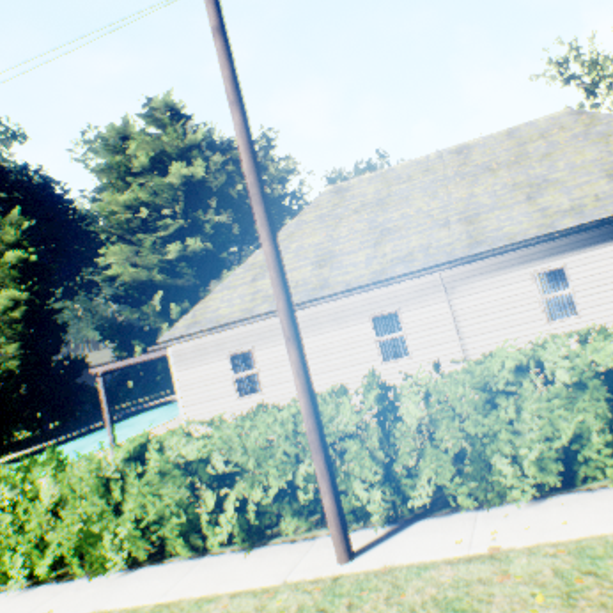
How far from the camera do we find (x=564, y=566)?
18.1 ft

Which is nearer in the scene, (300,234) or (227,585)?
(227,585)

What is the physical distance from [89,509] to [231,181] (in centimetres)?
7050

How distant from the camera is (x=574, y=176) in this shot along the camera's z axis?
16062 millimetres

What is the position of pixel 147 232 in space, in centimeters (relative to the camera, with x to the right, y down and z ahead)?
(-1270, -641, 4860)

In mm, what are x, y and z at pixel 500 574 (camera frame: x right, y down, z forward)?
(1910, 2542, 5755)

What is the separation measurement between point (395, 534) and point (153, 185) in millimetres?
46192

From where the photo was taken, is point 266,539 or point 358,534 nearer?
point 358,534

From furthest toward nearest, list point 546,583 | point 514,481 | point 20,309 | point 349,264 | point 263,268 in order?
point 20,309 > point 263,268 > point 349,264 > point 514,481 > point 546,583

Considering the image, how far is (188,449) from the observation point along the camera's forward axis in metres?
9.21

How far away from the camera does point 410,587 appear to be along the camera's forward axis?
6164mm

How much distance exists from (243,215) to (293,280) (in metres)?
32.7

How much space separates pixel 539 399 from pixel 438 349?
9908mm

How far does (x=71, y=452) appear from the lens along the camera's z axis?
121 ft

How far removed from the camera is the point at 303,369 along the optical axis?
727 cm

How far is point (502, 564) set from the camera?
594 cm

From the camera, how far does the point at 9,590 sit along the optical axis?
1019 cm

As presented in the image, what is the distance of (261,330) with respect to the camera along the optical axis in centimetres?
1900

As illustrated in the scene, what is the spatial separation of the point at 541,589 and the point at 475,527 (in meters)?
1.67

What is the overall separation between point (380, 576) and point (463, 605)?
127 cm

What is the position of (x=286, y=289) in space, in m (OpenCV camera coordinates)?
(-0.22, -0.26, 7.30)

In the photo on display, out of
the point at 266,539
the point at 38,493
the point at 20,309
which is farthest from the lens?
the point at 20,309

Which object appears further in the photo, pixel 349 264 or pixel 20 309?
pixel 20 309
